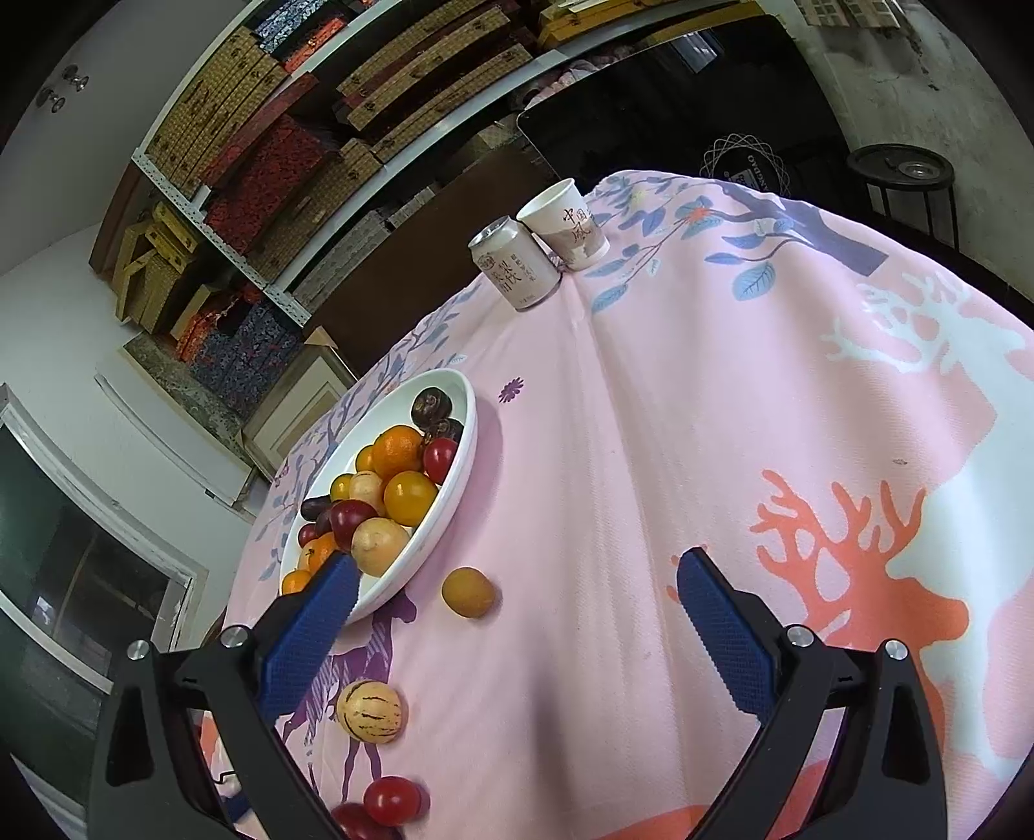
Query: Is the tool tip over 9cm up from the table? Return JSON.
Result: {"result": false}
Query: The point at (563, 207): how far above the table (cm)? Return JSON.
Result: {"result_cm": 6.4}
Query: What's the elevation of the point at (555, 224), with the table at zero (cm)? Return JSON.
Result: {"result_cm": 5.5}
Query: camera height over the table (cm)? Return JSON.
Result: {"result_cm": 14.6}
